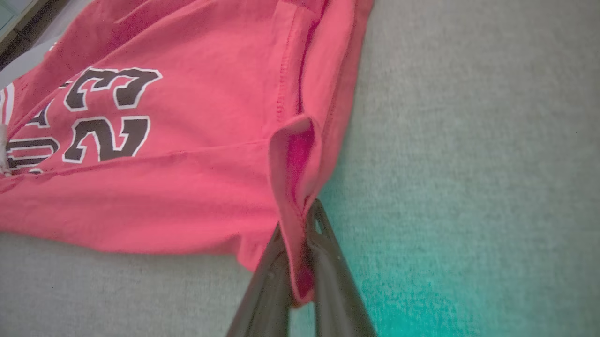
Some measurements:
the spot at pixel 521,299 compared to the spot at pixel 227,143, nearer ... The spot at pixel 521,299
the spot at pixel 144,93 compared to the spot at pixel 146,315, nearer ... The spot at pixel 146,315
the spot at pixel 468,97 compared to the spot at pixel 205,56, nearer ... The spot at pixel 468,97
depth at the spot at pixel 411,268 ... 9.8 cm
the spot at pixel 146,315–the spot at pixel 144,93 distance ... 14.1 cm
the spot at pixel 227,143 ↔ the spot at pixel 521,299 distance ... 15.2 cm
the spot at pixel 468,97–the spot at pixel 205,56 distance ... 16.5 cm
